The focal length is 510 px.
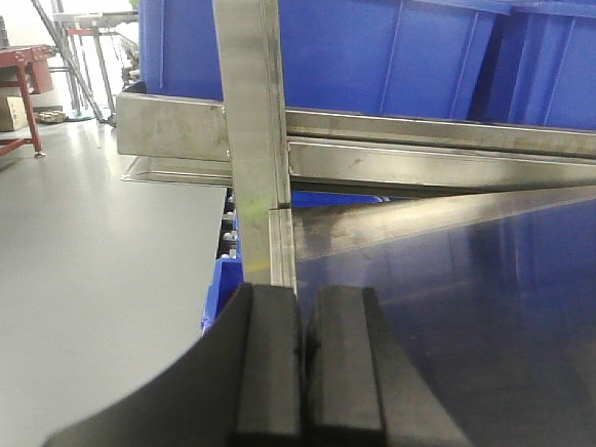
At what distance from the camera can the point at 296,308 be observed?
105 millimetres

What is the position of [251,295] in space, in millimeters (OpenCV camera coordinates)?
(-10, 15, 108)

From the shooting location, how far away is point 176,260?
1.995 metres

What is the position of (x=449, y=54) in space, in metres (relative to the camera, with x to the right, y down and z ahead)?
(0.191, -0.213, 0.642)

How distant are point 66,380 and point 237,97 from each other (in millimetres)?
1188

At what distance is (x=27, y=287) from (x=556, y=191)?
1.732m

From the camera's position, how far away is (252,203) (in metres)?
0.546

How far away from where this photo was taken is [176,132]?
21.98 inches

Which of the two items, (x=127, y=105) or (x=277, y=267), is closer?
(x=277, y=267)

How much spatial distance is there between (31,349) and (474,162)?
141.1 centimetres

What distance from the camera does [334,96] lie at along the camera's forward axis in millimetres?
645

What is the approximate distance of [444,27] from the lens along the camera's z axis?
2.048 feet

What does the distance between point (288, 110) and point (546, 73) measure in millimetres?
315

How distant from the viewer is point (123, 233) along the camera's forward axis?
2200 millimetres

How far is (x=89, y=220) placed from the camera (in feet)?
7.644

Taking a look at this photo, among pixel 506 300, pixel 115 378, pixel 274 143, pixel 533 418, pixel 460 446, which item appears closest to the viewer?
pixel 460 446

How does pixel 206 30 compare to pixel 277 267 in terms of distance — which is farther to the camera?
pixel 206 30

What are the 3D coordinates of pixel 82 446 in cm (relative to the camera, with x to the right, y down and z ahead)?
(-2.5, 2.6, 6.0)

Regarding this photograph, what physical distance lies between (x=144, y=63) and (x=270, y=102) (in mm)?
220

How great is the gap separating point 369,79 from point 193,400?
614 millimetres

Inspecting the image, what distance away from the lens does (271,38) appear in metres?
0.480

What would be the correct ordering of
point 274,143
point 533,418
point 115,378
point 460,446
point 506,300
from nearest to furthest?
point 460,446 → point 533,418 → point 506,300 → point 274,143 → point 115,378

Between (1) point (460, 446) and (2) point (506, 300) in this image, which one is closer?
(1) point (460, 446)
